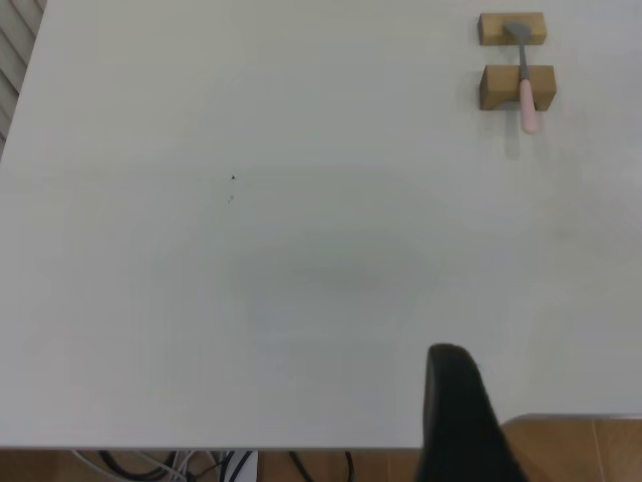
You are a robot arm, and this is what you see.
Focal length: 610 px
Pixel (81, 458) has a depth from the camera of 126.6 centimetres.
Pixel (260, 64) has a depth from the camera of 60.8 centimetres.
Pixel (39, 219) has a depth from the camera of 54.0 centimetres.
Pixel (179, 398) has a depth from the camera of 46.9 centimetres.
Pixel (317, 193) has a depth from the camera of 54.2 centimetres.
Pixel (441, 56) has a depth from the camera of 60.5 centimetres.
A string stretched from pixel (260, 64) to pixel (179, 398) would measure 32.9 centimetres.
